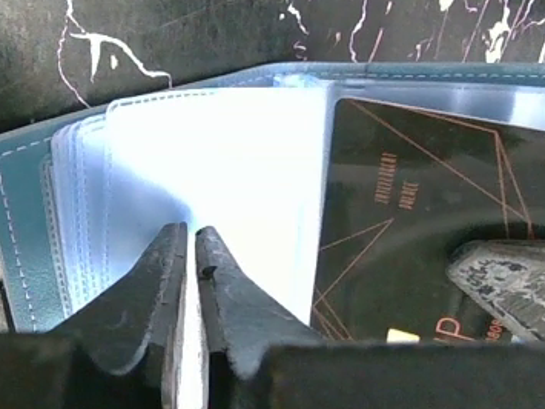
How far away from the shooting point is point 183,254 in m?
0.135

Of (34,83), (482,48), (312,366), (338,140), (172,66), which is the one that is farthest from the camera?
(482,48)

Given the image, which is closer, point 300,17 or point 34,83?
point 34,83

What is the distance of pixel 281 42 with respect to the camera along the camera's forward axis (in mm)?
154

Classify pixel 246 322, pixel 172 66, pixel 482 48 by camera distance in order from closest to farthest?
pixel 246 322 < pixel 172 66 < pixel 482 48

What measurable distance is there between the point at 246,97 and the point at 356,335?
0.080m

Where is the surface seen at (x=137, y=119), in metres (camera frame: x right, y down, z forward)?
(-0.031, -0.019, 0.133)

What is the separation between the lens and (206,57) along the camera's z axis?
14.1cm

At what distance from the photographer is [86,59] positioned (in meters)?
0.120

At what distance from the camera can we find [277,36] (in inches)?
5.97

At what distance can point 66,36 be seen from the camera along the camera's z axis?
0.378 feet

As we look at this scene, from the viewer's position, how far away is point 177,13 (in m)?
0.130

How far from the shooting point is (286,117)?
159 mm

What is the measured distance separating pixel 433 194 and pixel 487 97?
0.026 metres

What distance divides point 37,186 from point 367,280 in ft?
0.307

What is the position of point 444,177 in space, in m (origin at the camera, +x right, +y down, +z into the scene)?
(0.041, -0.007, 0.152)

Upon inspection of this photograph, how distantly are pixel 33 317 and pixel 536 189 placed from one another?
122 millimetres

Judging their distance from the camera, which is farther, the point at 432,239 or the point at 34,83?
the point at 432,239

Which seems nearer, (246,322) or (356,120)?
(246,322)

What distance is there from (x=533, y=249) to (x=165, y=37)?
9.8cm

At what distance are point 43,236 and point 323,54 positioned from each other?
3.48 inches

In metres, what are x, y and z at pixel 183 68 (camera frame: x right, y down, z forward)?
(-0.021, -0.032, 0.138)

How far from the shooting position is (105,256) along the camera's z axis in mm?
145
